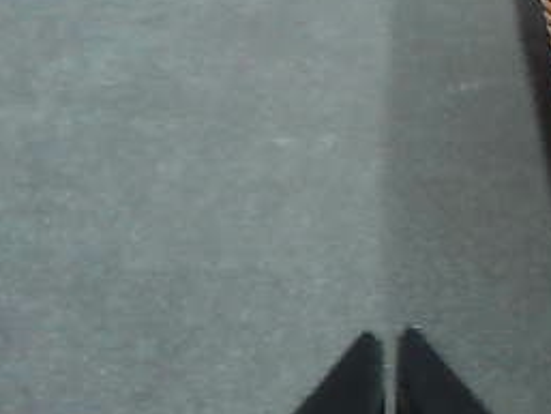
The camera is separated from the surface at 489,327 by 28.7 centimeters.
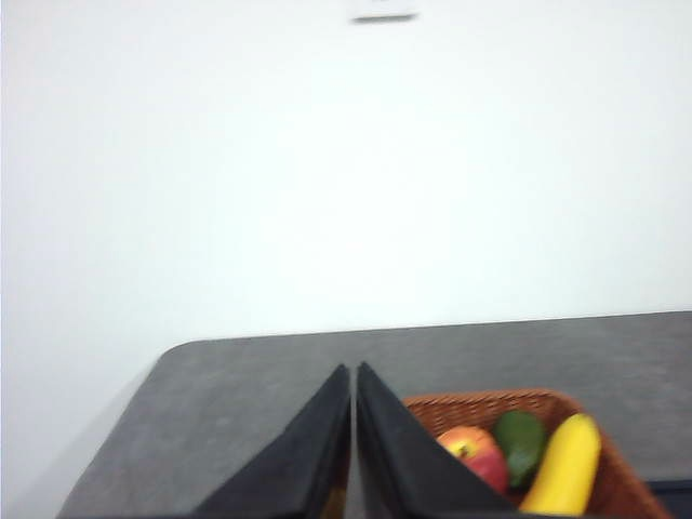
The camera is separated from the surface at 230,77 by 64.9 centimeters.
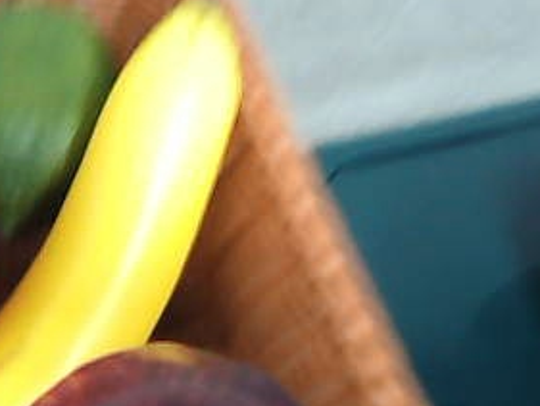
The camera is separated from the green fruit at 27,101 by 27.0 centimeters.
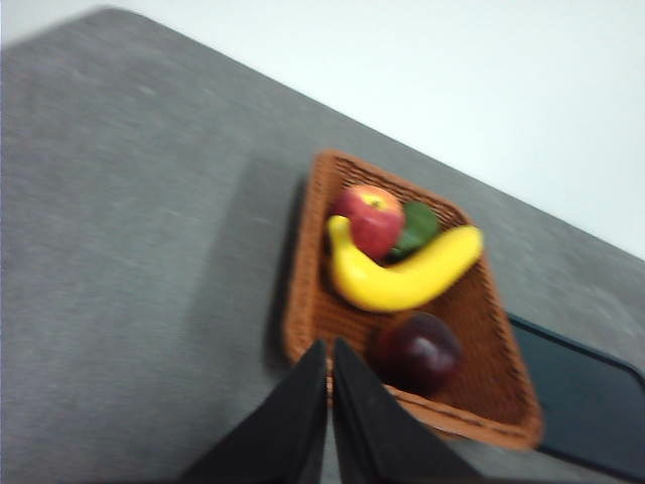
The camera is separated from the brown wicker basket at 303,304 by 29.4 centimeters.
